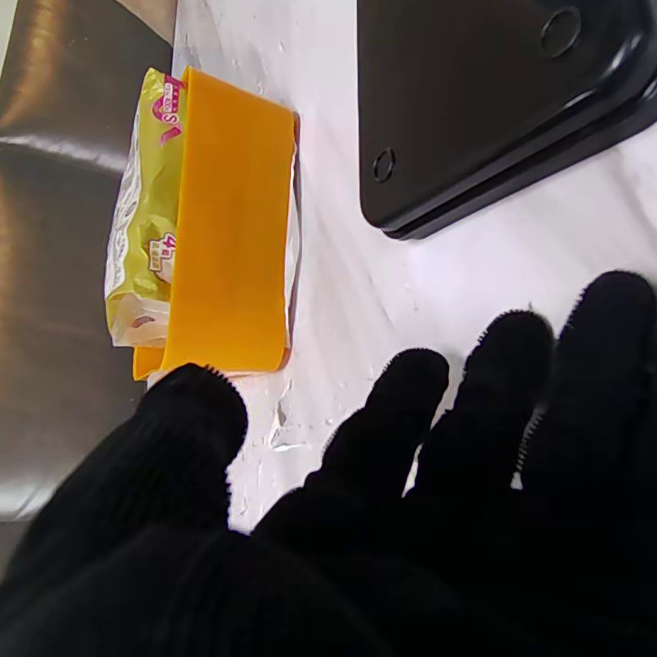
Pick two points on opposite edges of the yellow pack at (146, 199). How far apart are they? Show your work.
Physical size ≈ 15.0 cm
Edges: (131, 346), (160, 72)
Size in pixels = √((160 − 131)² + (346 − 72)²) = 276 px
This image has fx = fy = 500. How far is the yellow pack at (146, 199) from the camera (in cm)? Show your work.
Distance from the camera = focal length × physical size ÷ size in pixels = 500 × 15.0 ÷ 276 = 27.2 cm
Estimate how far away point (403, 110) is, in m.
0.171
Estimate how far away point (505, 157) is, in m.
0.137
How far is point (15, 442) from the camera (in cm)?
49.6
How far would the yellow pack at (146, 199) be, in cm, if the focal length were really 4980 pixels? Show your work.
Distance from the camera = focal length × physical size ÷ size in pixels = 4980 × 15.0 ÷ 276 = 270.7 cm
